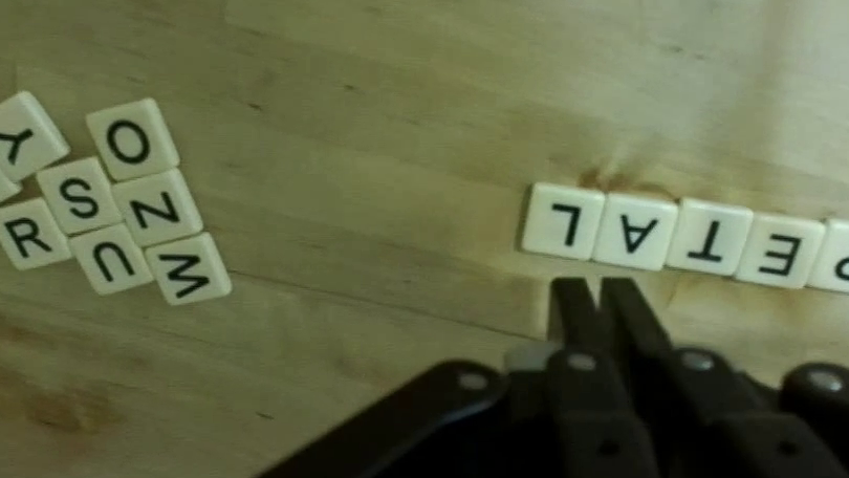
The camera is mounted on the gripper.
Find the partly hidden tile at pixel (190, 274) in the camera frame (x right, y down, z forward) and report its coordinates in mm.
(-71, 6, 211)
